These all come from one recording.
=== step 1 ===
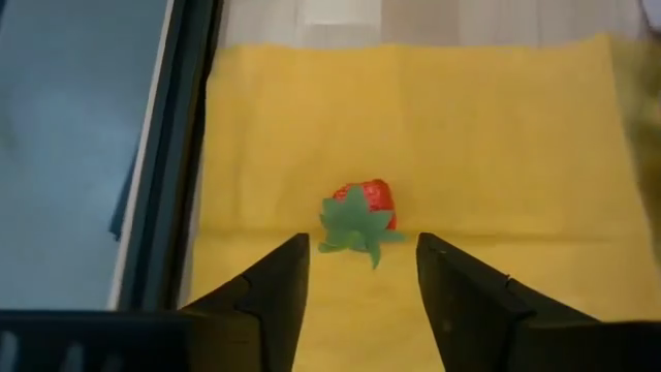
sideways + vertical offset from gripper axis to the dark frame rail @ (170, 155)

Needs 9.7 centimetres left and 1.2 centimetres up to point at the dark frame rail @ (170, 155).

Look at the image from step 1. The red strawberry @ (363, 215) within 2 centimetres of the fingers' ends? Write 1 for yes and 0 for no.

0

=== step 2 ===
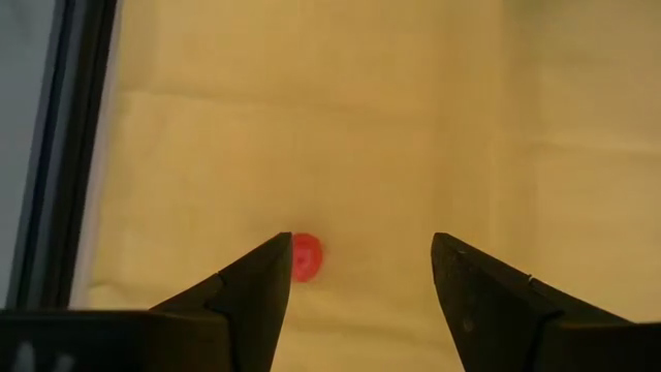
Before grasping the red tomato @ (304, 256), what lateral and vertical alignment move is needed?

Approximately 2.5 centimetres left and 3.7 centimetres down.

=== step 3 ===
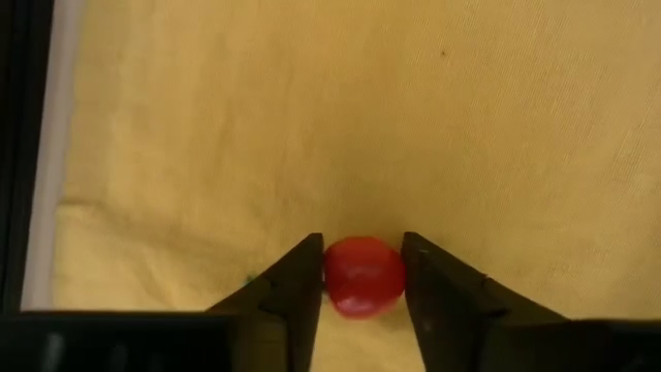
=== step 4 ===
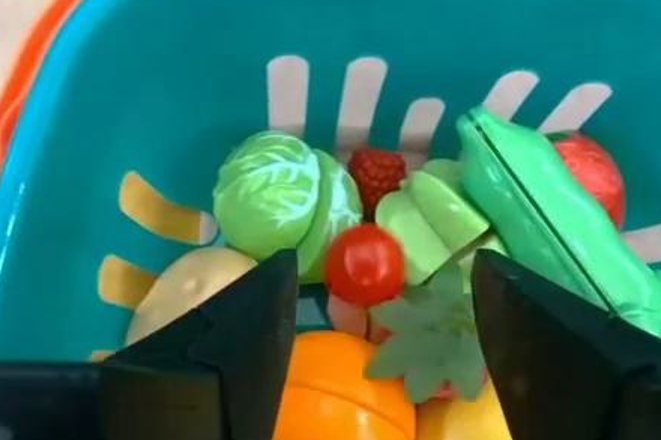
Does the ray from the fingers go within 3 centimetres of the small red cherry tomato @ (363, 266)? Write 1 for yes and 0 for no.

1

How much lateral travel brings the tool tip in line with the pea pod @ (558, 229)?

Around 5.8 centimetres right.

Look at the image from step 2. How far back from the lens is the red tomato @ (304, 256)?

Its depth is about 17.4 centimetres.

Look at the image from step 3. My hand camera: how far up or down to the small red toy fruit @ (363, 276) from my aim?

Estimate: 0.1 centimetres down.

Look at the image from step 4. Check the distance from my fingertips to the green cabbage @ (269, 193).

About 6.2 centimetres from the green cabbage @ (269, 193).

